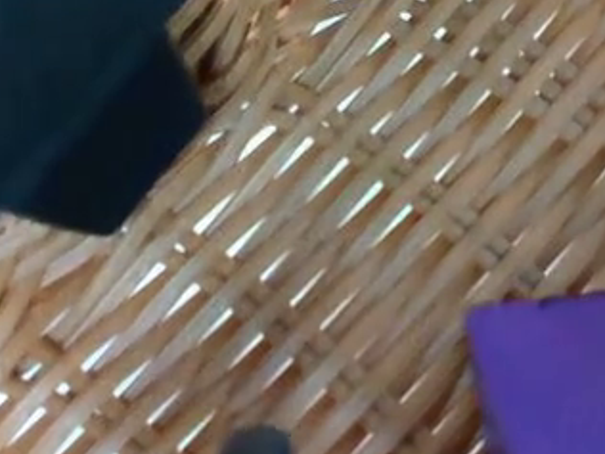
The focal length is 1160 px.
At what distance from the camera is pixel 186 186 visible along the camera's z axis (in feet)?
0.545

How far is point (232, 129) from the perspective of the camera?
168mm

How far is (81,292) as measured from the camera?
0.538 feet

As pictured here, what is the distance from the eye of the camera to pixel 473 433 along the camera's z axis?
159 millimetres

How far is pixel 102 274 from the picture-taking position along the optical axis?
0.164 m

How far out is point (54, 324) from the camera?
0.537ft

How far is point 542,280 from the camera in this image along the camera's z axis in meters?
0.163

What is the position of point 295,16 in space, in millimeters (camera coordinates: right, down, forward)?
(-1, -31, 170)

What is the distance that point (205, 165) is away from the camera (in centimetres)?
16.7

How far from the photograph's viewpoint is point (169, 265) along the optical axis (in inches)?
6.49
